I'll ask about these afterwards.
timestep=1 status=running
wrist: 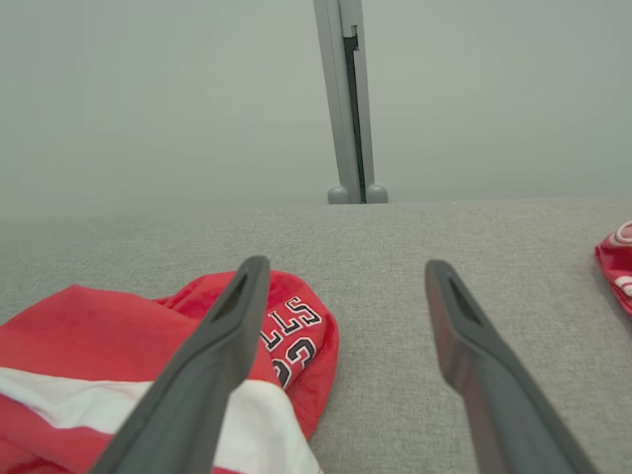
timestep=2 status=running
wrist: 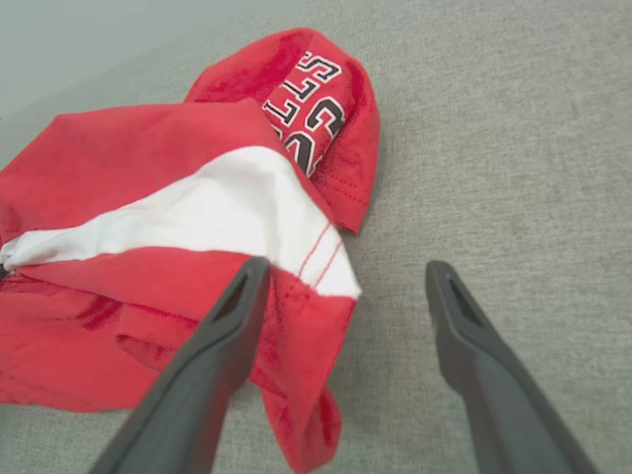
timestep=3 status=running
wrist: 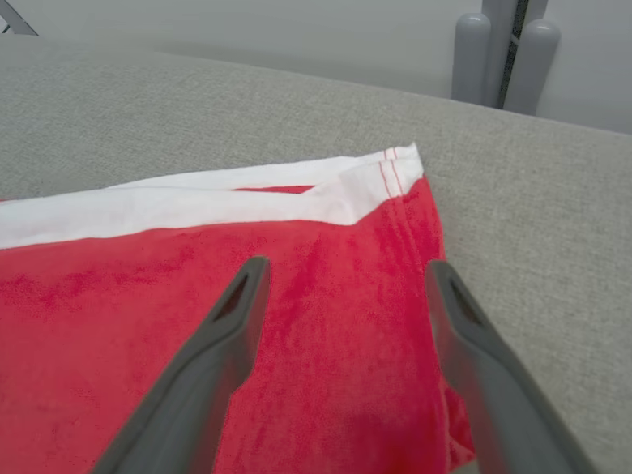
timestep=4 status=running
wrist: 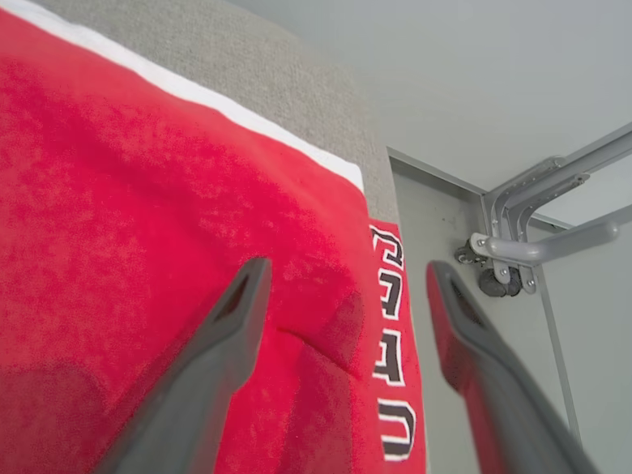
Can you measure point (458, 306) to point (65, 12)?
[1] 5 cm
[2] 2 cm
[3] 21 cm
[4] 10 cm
3
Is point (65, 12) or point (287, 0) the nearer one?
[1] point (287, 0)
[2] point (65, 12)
2
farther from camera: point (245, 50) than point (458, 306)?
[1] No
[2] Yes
2
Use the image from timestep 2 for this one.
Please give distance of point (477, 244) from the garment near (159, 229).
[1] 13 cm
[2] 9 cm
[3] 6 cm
1
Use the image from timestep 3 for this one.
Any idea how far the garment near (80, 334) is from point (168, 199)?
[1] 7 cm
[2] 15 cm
1
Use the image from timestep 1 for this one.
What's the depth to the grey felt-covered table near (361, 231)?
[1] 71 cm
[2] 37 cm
2
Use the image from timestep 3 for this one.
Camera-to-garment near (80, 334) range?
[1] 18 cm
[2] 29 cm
1
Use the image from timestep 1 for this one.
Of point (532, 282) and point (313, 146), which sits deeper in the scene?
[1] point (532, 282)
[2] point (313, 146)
2
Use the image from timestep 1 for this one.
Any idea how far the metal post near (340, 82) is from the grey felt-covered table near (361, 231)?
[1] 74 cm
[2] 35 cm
2
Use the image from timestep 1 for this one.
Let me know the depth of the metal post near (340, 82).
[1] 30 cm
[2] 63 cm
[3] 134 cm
2
